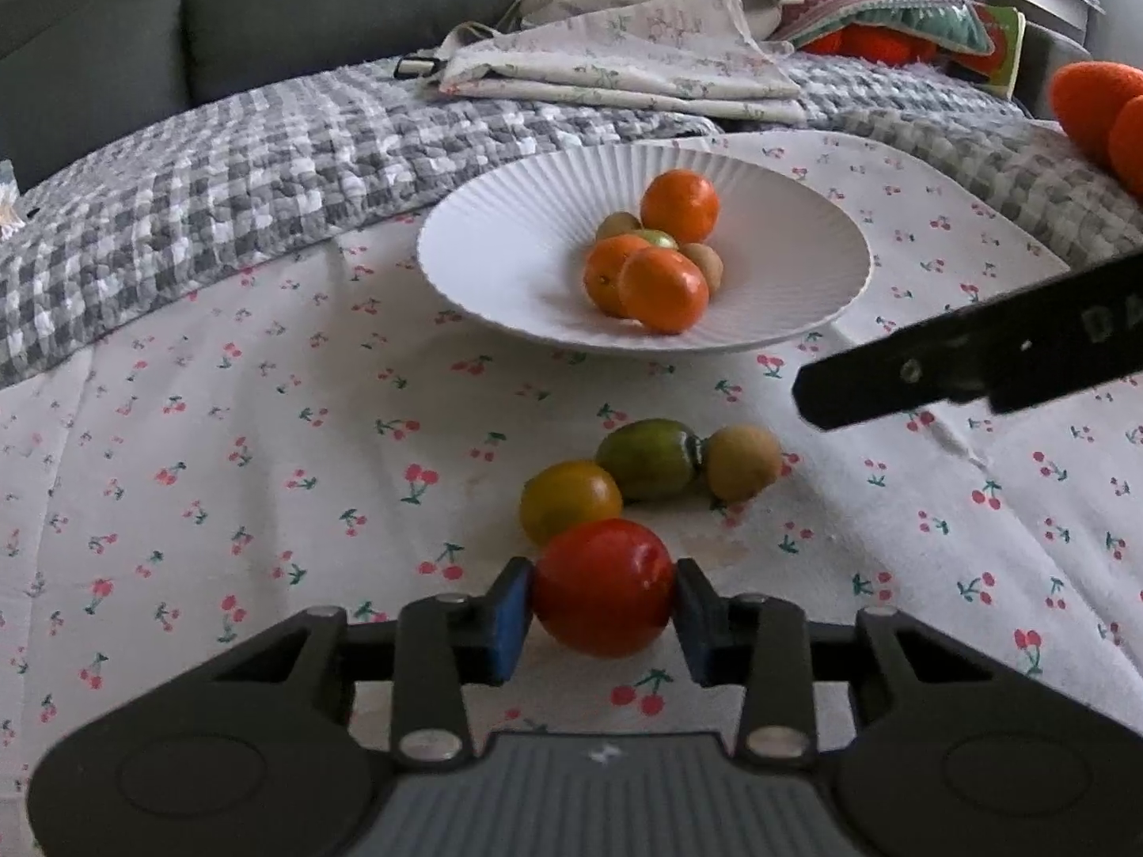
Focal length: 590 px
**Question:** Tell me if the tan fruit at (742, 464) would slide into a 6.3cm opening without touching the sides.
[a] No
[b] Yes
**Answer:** b

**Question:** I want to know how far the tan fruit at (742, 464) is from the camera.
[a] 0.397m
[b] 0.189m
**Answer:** b

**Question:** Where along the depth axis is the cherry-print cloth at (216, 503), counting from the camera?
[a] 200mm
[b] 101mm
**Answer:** a

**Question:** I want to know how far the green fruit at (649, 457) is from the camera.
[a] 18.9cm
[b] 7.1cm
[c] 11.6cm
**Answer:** a

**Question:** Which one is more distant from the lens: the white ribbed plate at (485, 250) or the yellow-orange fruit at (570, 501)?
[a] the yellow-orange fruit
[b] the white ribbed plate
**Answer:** b

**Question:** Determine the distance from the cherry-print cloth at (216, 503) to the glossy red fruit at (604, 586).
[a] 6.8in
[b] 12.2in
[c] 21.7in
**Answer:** a

